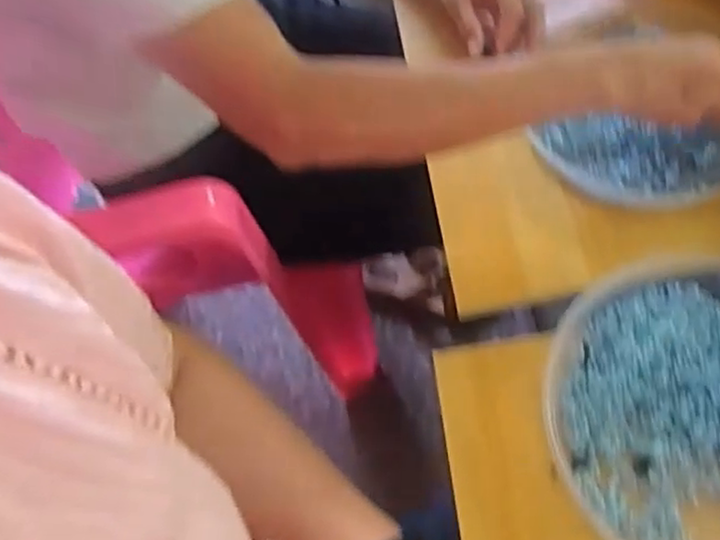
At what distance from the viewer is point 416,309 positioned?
1.04 m

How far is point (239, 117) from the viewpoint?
476 millimetres

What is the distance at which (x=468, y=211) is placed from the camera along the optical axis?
0.51 m

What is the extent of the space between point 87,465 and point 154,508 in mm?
33

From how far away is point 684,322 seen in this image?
0.45 m

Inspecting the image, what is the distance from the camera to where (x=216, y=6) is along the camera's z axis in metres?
0.44

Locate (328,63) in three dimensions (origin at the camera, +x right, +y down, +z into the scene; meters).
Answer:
(-0.014, -0.133, 0.454)

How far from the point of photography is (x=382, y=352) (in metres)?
1.14

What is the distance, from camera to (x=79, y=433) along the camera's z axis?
28.1 cm

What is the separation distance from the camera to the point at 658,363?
1.417 ft

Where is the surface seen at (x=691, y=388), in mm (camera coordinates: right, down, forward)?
(229, 82, 422)

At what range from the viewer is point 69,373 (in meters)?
0.30

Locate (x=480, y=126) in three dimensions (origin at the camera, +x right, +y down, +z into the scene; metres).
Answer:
(0.090, -0.101, 0.468)
